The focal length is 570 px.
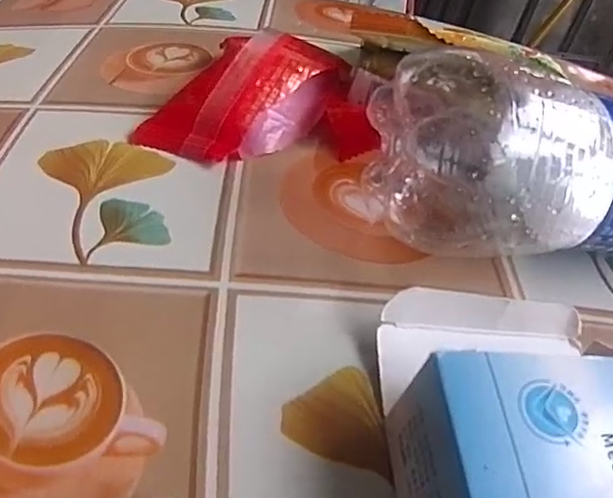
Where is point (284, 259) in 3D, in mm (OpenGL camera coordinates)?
(-7, -3, -175)

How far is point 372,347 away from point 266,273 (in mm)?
39

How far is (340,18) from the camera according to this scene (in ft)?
1.122

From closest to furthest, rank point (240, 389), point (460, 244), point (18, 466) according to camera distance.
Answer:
point (18, 466) < point (240, 389) < point (460, 244)

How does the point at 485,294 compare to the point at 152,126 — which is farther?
the point at 152,126

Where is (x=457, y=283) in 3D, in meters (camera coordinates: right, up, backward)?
(0.049, -0.011, -0.180)

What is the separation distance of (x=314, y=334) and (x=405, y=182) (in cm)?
5.0

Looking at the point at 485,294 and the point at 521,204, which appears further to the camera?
the point at 485,294

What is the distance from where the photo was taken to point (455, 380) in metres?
0.112

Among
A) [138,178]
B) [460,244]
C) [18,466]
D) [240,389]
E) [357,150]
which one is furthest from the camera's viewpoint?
[357,150]

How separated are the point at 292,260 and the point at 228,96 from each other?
7.7cm

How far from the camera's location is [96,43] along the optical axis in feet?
0.904

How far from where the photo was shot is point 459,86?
0.505 feet

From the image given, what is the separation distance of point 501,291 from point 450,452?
90 mm

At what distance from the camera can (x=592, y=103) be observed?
160mm

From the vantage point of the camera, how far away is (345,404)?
14.0 centimetres

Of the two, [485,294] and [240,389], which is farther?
[485,294]

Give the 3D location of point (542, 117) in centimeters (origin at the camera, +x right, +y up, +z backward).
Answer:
(6.5, 3.9, -15.0)

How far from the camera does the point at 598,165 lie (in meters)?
0.154

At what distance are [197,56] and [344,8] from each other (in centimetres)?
12.9

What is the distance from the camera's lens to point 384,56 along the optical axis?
0.769ft

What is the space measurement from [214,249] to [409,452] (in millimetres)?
87

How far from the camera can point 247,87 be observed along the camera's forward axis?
0.216m
